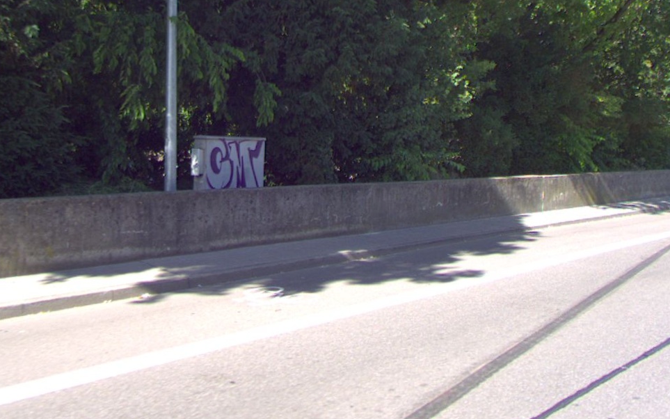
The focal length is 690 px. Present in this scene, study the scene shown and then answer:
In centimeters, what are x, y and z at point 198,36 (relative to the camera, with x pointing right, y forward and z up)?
(-220, 1094, 270)

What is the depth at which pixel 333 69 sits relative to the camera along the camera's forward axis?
38.1ft

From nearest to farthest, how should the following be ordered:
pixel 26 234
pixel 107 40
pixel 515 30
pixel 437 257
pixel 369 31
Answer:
pixel 26 234
pixel 107 40
pixel 437 257
pixel 369 31
pixel 515 30

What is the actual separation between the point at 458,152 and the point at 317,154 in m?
5.01

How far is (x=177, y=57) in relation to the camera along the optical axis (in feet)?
31.5

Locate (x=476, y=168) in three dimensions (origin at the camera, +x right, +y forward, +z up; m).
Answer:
(3.06, 16.24, 0.90)

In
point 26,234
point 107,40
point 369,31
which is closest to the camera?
point 26,234

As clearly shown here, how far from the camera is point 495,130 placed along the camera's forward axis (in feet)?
53.8

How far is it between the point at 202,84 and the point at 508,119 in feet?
36.9

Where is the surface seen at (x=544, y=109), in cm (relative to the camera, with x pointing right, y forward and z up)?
(535, 1928, 255)

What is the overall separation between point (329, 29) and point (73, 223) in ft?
19.5

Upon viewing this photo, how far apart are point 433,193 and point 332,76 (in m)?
3.04

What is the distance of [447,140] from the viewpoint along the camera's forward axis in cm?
1478

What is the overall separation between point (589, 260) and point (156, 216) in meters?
5.95

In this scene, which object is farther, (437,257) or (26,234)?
(437,257)

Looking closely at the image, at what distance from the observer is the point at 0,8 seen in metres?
7.39

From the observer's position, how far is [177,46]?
9.66 m

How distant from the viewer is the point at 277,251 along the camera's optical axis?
928 cm

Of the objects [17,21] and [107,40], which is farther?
[107,40]

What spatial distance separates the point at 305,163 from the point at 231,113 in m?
1.58

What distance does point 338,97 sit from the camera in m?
12.4

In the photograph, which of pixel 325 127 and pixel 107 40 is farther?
pixel 325 127

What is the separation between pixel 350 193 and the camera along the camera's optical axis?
11.4 metres
